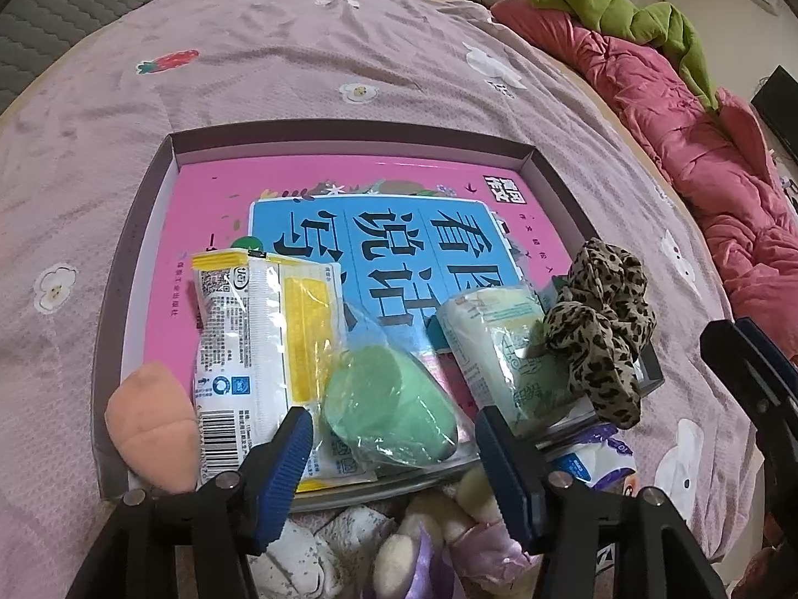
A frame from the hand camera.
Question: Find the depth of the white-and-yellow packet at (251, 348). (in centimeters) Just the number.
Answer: 13.5

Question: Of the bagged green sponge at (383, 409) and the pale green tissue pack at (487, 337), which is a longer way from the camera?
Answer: pale green tissue pack

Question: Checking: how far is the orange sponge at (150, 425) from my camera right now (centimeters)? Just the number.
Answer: 9.1

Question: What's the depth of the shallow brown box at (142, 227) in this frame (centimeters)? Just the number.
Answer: 14.6

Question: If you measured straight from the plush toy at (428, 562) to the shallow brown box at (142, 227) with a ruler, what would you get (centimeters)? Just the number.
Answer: 20.9

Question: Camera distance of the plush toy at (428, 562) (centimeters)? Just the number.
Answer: 8.3

